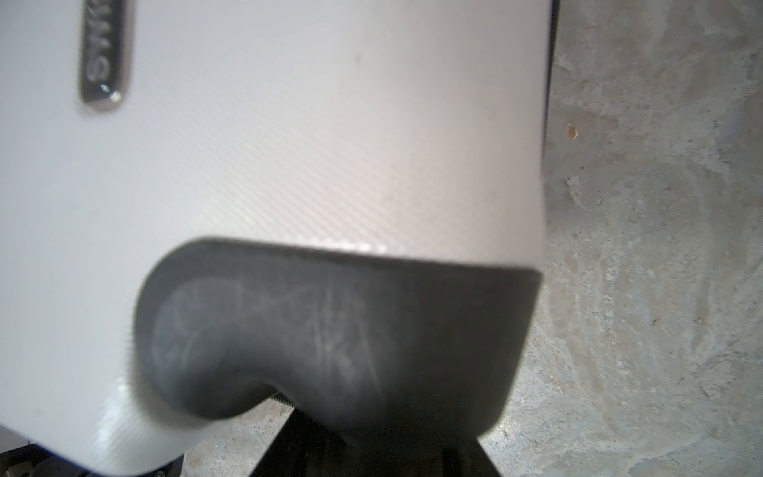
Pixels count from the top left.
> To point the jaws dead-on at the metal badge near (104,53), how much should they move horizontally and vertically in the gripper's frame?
Left 0.060 meters; up 0.099 meters
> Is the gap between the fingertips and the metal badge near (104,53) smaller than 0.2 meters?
Yes
